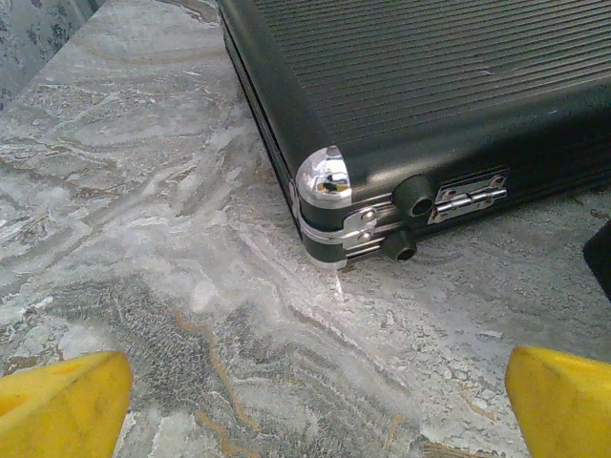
The actual distance between pixel [508, 218] and pixel [246, 44] is close to 156 millimeters.
The range from the camera to pixel [489, 234] is 183 millimeters.
The distance between the lens and pixel [383, 205] is 133 millimeters.
Between pixel [175, 376] and pixel [508, 218], the one more in the foreground is pixel [175, 376].
